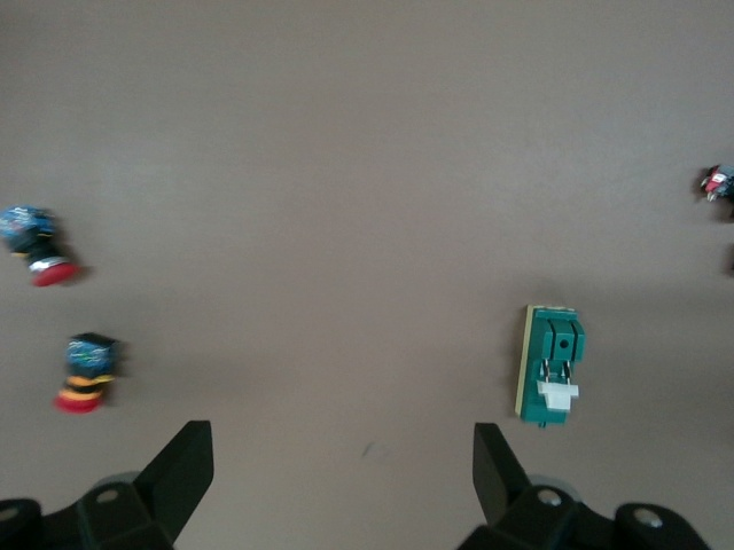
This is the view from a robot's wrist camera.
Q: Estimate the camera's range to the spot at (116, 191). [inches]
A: The camera is 17.6 inches from the spot at (116, 191).
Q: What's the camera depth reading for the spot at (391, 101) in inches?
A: I'd estimate 17.5 inches.
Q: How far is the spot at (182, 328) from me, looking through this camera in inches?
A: It's roughly 18.2 inches from the lens.
